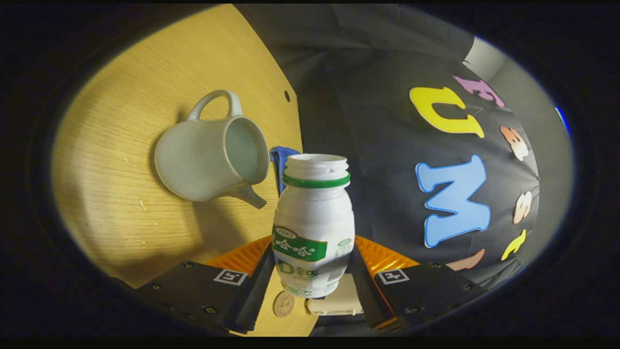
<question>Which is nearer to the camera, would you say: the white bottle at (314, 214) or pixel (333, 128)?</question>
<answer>The white bottle at (314, 214).</answer>
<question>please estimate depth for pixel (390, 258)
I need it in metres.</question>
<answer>0.096m.</answer>
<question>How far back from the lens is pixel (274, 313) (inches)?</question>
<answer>7.6in.</answer>
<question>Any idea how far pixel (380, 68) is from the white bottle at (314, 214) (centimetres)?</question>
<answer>85.6cm.</answer>
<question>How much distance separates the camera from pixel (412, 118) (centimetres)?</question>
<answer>54.0cm.</answer>
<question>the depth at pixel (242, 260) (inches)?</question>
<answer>3.7in.</answer>
